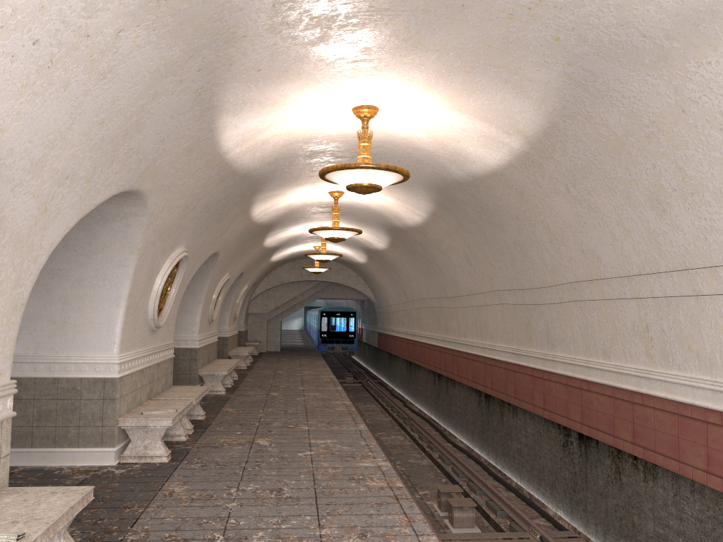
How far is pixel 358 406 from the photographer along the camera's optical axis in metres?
19.5

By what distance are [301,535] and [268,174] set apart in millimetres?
5492

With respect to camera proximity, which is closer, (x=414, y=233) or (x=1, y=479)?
(x=1, y=479)

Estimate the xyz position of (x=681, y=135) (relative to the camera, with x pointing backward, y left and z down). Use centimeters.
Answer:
(-468, -240, -102)

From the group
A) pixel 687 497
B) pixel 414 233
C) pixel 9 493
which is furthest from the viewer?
pixel 414 233

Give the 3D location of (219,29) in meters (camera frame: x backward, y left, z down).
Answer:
(-4.25, 0.97, -1.64)

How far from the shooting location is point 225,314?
19043 mm

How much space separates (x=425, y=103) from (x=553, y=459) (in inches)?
213

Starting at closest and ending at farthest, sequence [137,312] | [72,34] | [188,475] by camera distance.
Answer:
[72,34] < [188,475] < [137,312]

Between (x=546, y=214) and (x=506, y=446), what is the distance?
16.4 ft

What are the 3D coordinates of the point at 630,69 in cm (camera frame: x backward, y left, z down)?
(-451, -194, -145)

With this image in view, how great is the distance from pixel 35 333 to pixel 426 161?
5300mm

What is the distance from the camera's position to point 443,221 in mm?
10973

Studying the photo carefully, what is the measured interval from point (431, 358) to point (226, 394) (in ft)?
18.7

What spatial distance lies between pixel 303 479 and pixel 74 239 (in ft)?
11.6

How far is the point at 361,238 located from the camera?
17.4m

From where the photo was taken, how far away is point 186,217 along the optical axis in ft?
26.3

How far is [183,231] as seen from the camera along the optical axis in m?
8.34

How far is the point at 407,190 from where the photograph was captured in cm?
1051

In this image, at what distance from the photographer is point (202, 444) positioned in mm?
8167

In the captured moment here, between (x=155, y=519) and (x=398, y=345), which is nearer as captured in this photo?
(x=155, y=519)

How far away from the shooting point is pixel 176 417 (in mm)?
7531

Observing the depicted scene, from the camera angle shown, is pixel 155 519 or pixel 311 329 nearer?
pixel 155 519
